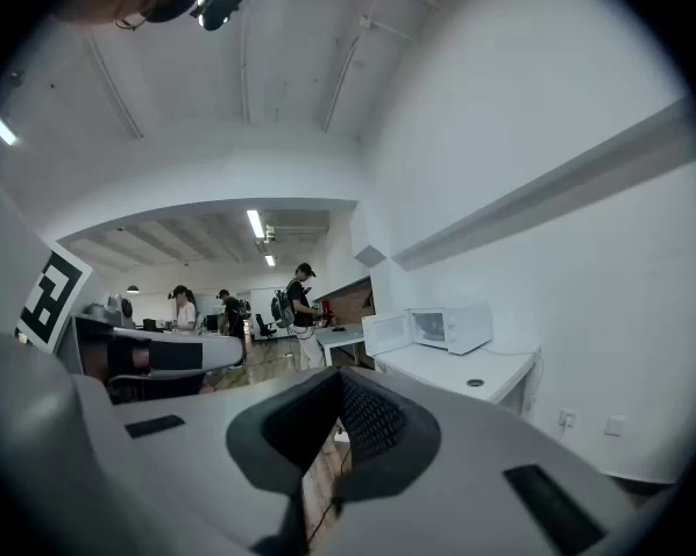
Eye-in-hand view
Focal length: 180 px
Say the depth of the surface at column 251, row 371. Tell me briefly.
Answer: I'd estimate 115.7 inches.
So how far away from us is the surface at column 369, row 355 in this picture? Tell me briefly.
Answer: It's roughly 41.0 inches from the lens.
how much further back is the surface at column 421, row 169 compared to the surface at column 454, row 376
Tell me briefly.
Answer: Roughly 19.2 inches.
